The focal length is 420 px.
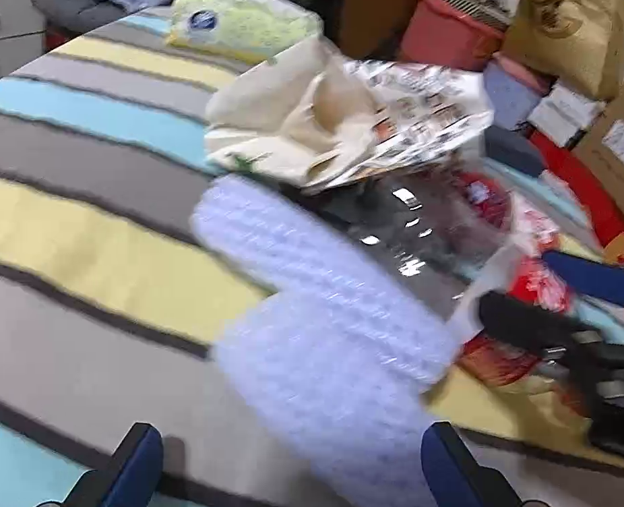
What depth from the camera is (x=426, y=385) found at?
0.151m

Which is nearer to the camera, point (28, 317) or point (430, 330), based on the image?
point (28, 317)

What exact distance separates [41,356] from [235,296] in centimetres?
8.0

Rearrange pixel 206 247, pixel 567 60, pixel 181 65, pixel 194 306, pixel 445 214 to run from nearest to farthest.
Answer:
1. pixel 194 306
2. pixel 206 247
3. pixel 445 214
4. pixel 181 65
5. pixel 567 60

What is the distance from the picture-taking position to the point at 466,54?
94.0cm

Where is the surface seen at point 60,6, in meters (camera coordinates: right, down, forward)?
(-0.412, -0.445, 0.520)

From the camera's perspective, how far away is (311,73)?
0.173 meters

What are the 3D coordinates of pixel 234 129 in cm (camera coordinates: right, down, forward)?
(-4.0, -6.7, 21.2)

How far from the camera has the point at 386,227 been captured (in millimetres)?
212

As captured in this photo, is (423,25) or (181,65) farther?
(423,25)

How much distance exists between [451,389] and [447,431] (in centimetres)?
8.0

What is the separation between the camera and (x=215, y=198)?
18.1 centimetres

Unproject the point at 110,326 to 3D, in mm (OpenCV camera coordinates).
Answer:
(-73, 25, 135)

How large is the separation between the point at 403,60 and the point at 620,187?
25.53 inches

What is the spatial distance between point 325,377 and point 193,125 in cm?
17.9

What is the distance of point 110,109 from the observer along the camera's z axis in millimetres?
229

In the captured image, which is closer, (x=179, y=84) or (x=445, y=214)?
(x=445, y=214)

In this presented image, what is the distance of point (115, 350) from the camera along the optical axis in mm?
129

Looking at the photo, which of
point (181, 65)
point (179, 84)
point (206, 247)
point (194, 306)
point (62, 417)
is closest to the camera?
point (62, 417)

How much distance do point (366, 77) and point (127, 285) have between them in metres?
0.144

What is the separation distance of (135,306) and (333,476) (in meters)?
0.094

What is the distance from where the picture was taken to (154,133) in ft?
0.736

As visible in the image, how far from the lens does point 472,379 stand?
183 millimetres
